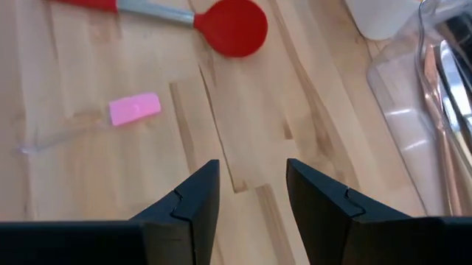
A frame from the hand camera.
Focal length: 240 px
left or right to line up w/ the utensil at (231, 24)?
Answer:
left
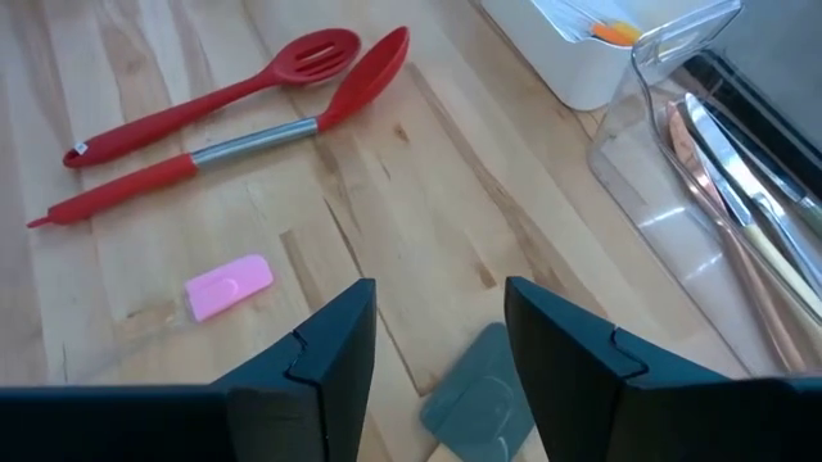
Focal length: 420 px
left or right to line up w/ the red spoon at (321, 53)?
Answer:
left
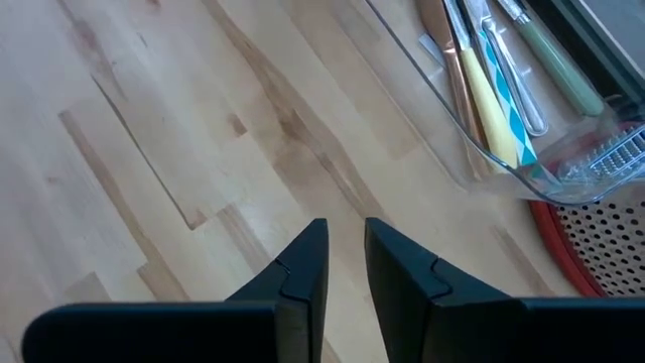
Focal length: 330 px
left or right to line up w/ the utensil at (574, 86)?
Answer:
right
